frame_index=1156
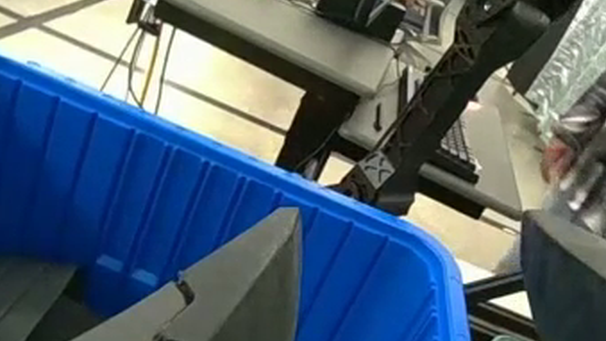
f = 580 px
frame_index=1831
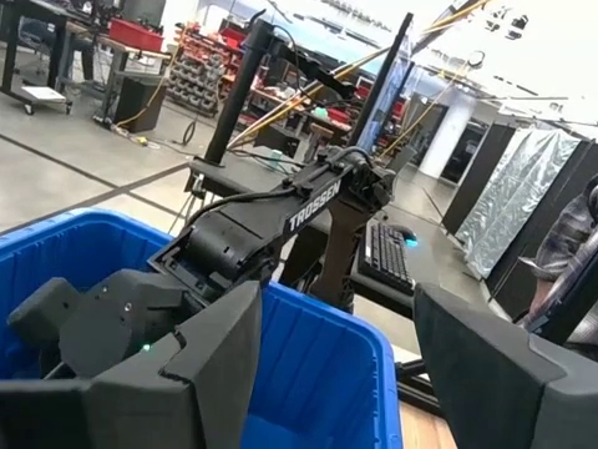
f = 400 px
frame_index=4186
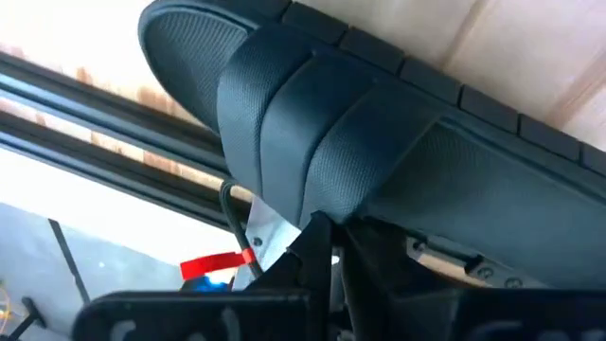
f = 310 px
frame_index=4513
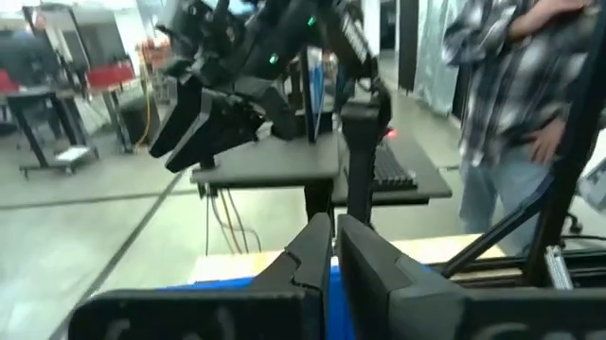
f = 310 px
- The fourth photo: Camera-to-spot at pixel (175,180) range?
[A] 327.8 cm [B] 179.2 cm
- A
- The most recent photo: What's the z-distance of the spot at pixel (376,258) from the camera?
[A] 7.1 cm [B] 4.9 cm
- A
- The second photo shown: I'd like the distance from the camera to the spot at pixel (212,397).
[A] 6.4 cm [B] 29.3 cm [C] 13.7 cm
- A
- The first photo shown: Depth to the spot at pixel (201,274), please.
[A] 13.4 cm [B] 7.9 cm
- B
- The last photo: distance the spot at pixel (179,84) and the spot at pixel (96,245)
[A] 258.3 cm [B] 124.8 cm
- A
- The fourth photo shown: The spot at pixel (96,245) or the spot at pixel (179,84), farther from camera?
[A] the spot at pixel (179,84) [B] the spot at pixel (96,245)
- B
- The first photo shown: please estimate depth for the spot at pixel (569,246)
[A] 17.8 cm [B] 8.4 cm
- B
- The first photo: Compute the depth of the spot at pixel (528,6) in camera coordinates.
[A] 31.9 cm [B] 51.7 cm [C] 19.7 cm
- B
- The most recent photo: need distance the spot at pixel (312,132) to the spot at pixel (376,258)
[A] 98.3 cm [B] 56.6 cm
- A
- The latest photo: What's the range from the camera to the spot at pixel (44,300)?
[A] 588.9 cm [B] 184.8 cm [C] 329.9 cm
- B
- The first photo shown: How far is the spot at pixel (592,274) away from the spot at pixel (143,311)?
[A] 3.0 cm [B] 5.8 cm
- B
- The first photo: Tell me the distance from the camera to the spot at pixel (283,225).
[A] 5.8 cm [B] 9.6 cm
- B
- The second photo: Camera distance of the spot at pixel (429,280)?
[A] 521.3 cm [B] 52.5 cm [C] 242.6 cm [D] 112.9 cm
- D
